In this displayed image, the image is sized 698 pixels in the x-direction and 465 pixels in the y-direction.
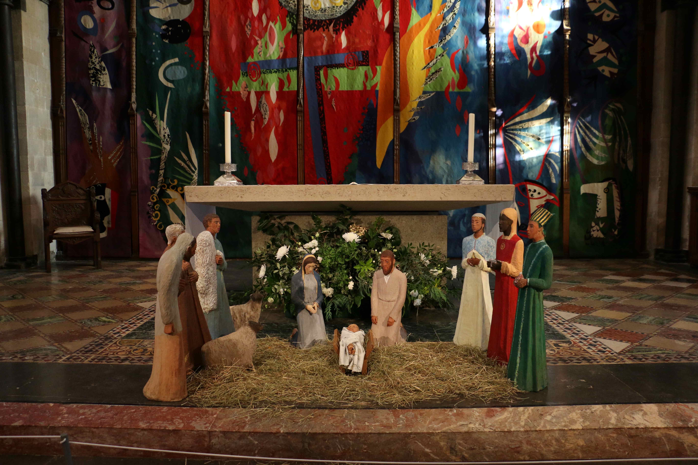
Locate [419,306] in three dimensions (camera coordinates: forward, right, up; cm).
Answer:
(452, 74, -78)

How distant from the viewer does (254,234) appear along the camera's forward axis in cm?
465

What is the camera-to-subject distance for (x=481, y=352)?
2.98m

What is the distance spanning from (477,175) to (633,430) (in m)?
2.73

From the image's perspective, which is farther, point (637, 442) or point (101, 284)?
point (101, 284)

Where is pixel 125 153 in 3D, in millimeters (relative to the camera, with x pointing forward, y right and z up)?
(7801, -4028, 1436)

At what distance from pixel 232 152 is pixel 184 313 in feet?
18.3

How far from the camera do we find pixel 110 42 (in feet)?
25.3

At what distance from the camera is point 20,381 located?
2.67 meters

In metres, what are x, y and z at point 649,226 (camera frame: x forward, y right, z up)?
(7.83, 5.44, 0.11)

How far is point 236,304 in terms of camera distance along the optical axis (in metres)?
4.64

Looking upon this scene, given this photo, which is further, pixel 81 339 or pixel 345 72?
pixel 345 72

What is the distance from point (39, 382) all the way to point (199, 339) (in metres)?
0.98

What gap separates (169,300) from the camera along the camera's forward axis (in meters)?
2.29

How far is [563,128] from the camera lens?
25.3ft

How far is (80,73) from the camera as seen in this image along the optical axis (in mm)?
7684

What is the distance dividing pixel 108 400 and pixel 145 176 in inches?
245

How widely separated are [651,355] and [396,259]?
84.4 inches

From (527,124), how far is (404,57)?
2507 mm

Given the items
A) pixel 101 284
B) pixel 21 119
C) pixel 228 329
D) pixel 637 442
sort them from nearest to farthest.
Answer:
1. pixel 637 442
2. pixel 228 329
3. pixel 101 284
4. pixel 21 119

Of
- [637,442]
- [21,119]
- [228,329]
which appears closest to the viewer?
[637,442]

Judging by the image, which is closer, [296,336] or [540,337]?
[540,337]

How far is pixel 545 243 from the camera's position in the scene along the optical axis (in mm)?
2348
